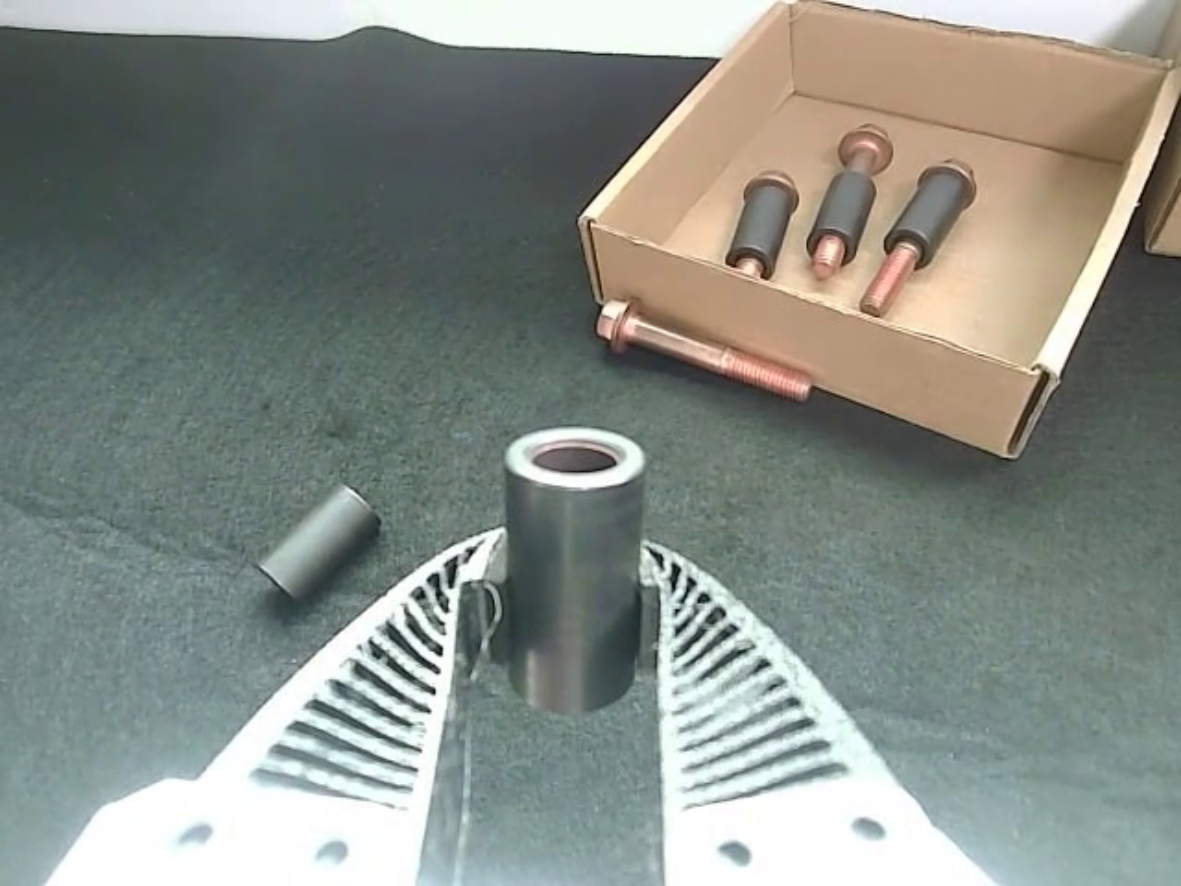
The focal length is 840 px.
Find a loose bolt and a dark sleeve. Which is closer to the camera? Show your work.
Loose bolt: at (702, 353), depth ≈ 29.7 cm
Dark sleeve: at (574, 563), depth ≈ 10.7 cm
Compare the depths: 10.7 < 29.7
Answer: dark sleeve
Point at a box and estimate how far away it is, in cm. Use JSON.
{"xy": [812, 360], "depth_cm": 27.9}
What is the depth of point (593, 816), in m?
0.220
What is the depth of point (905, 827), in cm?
7.6
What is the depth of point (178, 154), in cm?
46.0
